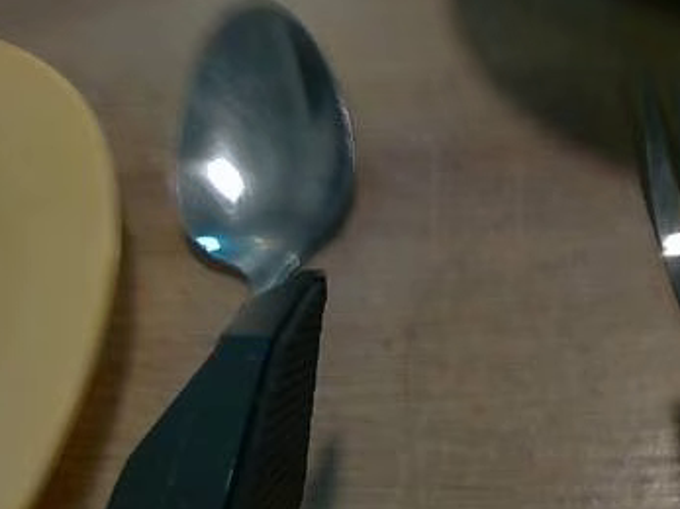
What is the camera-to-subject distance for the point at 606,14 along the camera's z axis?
0.542 ft

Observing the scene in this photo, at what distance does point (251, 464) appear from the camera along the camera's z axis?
7.6cm

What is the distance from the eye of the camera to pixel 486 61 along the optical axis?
16.6 cm

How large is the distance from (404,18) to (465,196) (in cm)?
5.5

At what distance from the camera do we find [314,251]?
5.85 inches

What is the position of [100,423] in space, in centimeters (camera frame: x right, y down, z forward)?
(-4.0, 2.8, 14.2)

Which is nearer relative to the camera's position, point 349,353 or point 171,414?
point 171,414

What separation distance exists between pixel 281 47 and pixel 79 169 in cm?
4.7

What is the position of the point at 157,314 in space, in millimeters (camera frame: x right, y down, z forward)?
(-33, 11, 152)

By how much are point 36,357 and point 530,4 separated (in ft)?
0.403

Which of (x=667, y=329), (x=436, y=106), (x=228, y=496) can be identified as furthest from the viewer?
(x=436, y=106)

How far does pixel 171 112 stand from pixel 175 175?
0.019 meters

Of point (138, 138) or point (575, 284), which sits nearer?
point (575, 284)

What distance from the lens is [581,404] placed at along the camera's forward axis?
12.1 centimetres

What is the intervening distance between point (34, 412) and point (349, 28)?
0.105 metres

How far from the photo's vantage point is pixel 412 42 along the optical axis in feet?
0.572

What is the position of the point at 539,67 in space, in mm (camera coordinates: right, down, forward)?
(42, -39, 161)

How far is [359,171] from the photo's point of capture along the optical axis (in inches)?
6.20

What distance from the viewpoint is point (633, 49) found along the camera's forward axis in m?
0.157

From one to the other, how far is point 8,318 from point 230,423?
3.33 inches

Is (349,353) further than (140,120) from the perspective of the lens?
No

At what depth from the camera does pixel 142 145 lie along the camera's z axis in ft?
0.586

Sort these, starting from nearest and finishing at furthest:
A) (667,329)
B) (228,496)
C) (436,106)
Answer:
(228,496), (667,329), (436,106)
